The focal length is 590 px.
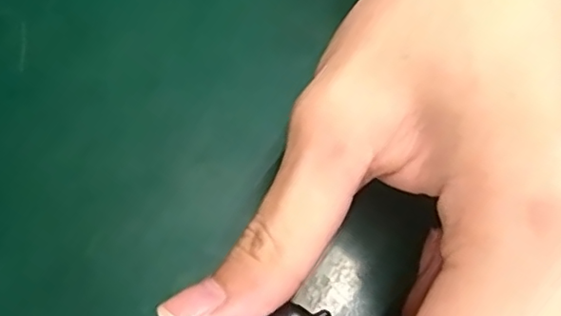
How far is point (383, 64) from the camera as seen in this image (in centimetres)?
14.5

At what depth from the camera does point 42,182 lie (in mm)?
184

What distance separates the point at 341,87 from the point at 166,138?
71mm

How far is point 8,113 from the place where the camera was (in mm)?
194

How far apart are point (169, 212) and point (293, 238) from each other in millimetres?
56

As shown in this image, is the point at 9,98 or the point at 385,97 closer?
the point at 385,97

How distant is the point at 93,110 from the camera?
0.635 feet

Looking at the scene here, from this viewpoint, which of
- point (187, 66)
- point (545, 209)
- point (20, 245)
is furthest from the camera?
point (187, 66)

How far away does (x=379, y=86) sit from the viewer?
0.143 metres

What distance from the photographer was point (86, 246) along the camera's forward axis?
17.7cm

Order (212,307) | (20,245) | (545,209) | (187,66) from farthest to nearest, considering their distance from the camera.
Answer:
(187,66)
(20,245)
(212,307)
(545,209)

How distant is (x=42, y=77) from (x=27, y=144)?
24 mm

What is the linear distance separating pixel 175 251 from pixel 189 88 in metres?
0.057

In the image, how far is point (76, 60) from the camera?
0.653ft

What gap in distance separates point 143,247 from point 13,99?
70mm

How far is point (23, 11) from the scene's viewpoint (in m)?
0.206

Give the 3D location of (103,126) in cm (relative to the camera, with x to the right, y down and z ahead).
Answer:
(-5.9, -1.1, 19.2)

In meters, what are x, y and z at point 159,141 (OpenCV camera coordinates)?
(-0.040, -0.005, 0.191)

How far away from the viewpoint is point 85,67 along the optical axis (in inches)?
7.81

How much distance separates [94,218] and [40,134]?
36 millimetres

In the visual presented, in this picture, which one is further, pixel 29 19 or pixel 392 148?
pixel 29 19

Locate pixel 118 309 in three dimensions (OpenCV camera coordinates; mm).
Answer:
(-49, 45, 171)

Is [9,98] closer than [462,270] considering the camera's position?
No
